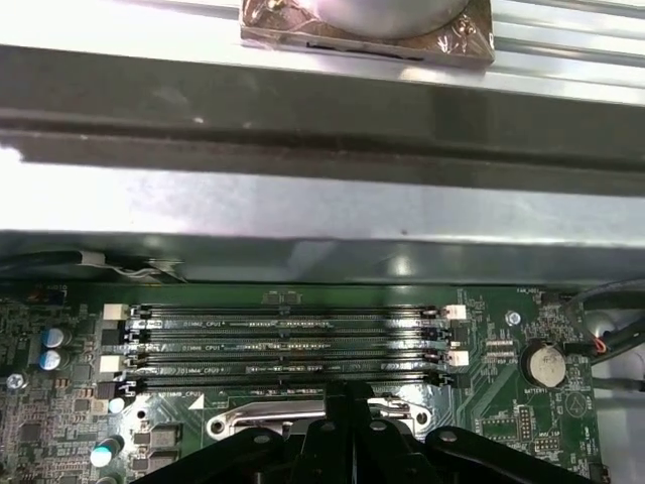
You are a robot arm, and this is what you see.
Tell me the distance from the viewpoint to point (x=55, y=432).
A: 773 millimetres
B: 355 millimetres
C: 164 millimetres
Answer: C: 164 millimetres
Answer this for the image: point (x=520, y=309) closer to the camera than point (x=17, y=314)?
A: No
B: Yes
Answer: A: No
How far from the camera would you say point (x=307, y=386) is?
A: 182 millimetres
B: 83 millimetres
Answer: A: 182 millimetres
